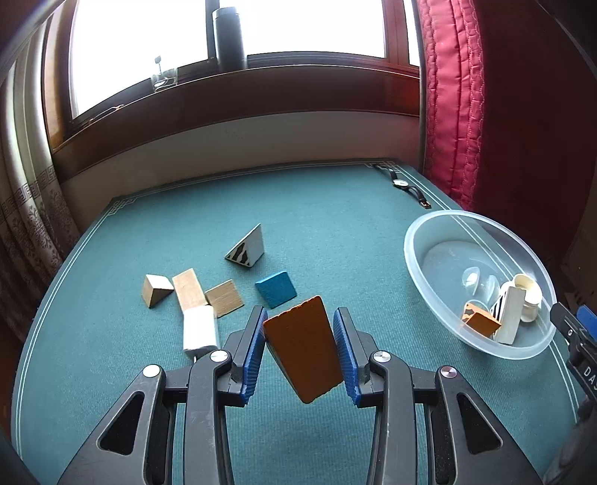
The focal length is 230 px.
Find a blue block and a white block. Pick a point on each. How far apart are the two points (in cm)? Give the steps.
Blue block: pixel (276, 289), depth ~ 21.8 cm
White block: pixel (200, 332), depth ~ 17.0 cm
Gap in the image plane ~ 6.8 cm
Depth gap = 21.8 - 17.0 = 4.8 cm
Straight-line distance = sqrt(gap in the image plane**2 + depth gap**2) = sqrt(6.8**2 + 4.8**2) = 8.3 cm
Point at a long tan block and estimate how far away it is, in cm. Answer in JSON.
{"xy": [188, 289], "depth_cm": 21.6}
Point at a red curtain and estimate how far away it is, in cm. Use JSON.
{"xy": [452, 105], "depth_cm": 29.7}
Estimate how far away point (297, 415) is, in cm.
13.7
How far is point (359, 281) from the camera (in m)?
0.23
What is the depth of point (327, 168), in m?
0.47
